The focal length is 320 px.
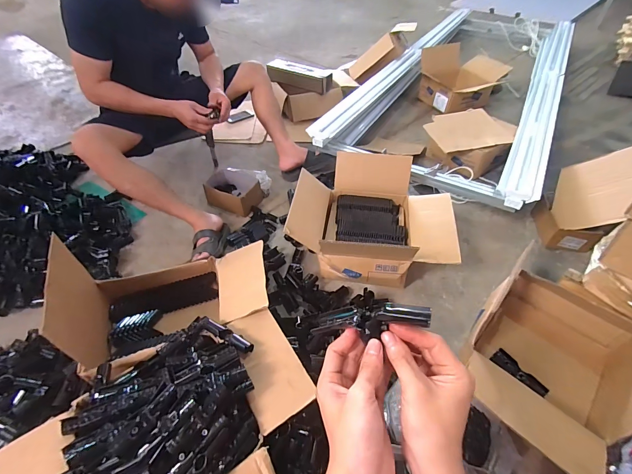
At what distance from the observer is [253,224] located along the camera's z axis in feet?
3.960

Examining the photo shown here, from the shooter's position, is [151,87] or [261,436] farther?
[151,87]

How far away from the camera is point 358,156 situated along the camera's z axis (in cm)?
111.0

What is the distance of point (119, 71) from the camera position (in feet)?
3.502

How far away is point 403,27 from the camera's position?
1.805 meters

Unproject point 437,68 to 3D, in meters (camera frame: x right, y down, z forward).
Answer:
(0.737, -1.022, 1.925)

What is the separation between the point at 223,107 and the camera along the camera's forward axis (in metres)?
1.168

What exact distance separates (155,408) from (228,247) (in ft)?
2.017

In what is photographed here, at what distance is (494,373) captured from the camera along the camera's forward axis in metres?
0.676

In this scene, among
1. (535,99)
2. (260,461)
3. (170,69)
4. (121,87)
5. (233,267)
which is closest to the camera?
(260,461)

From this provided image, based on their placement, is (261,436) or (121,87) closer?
(261,436)

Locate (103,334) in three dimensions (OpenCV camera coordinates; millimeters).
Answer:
(-558, 255, 832)

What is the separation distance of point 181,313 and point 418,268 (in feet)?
2.512

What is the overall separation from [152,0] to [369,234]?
983 mm

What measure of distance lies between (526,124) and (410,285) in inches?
35.69

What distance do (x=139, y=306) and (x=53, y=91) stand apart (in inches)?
79.17

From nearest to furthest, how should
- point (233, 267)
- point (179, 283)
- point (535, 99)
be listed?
1. point (233, 267)
2. point (179, 283)
3. point (535, 99)

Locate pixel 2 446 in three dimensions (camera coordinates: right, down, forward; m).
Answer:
(-0.610, 0.407, 0.616)

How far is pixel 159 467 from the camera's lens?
548mm

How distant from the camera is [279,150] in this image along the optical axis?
1391 millimetres

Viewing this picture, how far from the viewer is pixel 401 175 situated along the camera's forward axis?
3.595 ft

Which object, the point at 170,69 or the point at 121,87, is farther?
the point at 170,69

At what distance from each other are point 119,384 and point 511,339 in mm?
926
